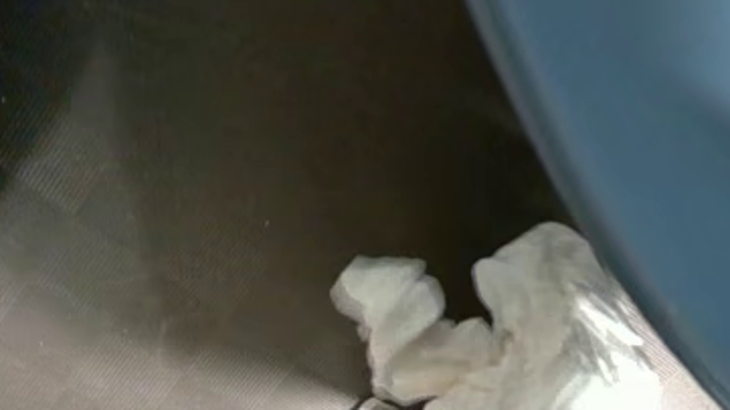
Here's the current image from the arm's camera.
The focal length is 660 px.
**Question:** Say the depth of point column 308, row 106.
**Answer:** 92 mm

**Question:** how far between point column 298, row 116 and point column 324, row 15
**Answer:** 14 mm

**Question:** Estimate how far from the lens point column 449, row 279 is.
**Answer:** 97 mm

